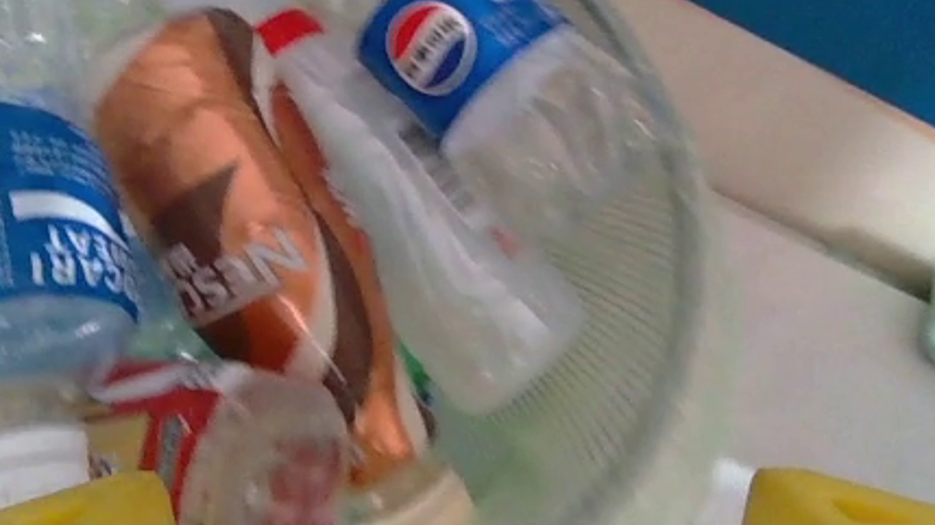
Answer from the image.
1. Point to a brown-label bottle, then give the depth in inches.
(x=214, y=210), 8.5 inches
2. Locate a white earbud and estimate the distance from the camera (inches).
no white earbud in this image
